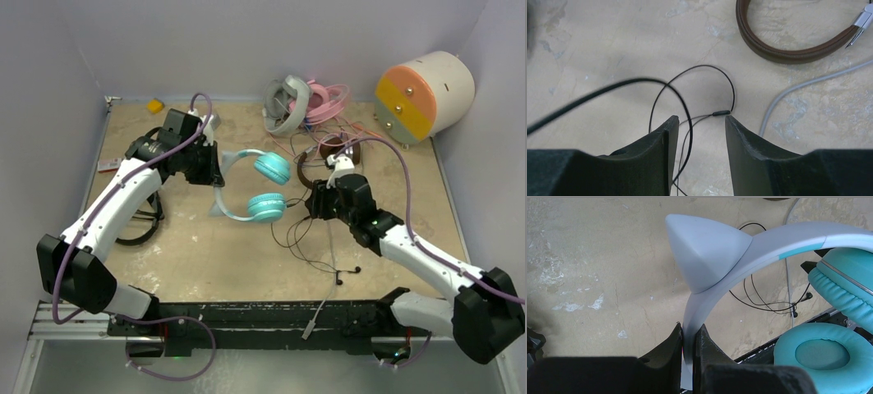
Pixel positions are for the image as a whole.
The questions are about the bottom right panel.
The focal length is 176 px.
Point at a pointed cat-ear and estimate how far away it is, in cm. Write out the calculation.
Pixel: (706, 247)
Edge pixels: (675, 259), (733, 227)
Span in pixels = √((733 - 675)² + (259 - 227)²) = 66 px
True span ≈ 3.8 cm
Depth = focal length · true span / span in pixels = 176 · 3.8 / 66 = 10.1 cm
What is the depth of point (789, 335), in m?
0.188
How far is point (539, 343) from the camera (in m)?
0.239
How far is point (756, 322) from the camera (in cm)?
43.2
